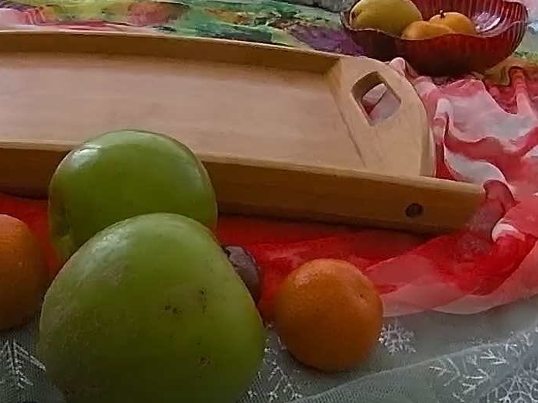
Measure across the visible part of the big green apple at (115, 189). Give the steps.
True size ≈ 5.4 cm
Edge pixels: (48, 204), (206, 171)
Apparent size = √((206 - 48)² + (204 - 171)²) = 161 px
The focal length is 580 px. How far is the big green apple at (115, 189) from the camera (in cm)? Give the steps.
Distance = focal length · true size / apparent size = 580 · 5.4 / 161 = 19.5 cm
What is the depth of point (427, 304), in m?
0.194
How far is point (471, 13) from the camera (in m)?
0.613
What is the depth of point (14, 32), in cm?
43.2
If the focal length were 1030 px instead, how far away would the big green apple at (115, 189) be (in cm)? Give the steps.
Distance = focal length · true size / apparent size = 1030 · 5.4 / 161 = 34.5 cm
